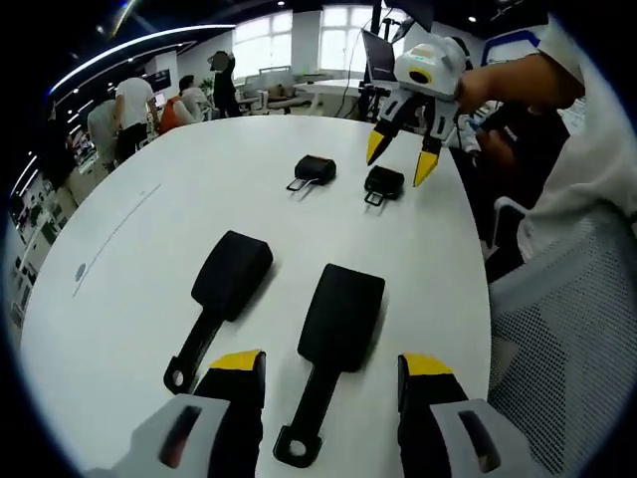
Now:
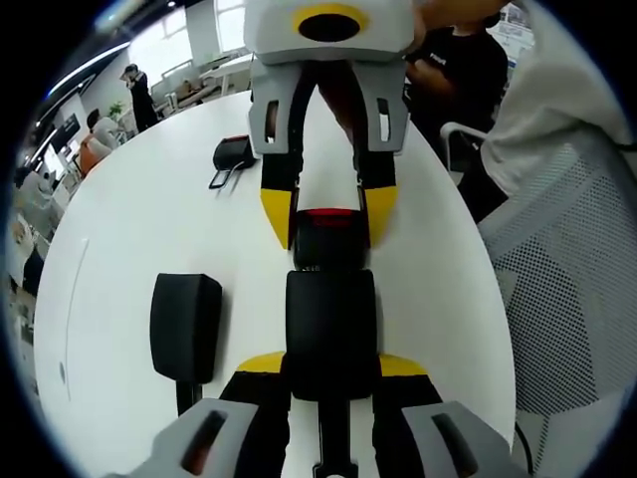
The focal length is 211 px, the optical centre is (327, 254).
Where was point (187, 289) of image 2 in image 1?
[249, 248]
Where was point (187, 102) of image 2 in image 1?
[276, 105]
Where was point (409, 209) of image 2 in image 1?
[436, 255]
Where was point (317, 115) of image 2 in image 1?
[387, 159]
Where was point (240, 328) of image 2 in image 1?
[275, 293]
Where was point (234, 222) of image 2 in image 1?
[298, 220]
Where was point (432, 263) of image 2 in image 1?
[440, 300]
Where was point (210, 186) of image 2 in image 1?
[287, 187]
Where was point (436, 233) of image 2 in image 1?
[451, 279]
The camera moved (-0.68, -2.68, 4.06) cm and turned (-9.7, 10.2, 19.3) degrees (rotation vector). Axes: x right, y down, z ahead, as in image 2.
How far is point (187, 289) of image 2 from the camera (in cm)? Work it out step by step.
Same point in image 1: (249, 248)
Lens distortion: too large to triangulate
Depth ≈ 11.2 cm
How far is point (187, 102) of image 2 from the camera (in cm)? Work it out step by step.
Same point in image 1: (276, 105)
Lens distortion: too large to triangulate
Depth ≈ 137.6 cm
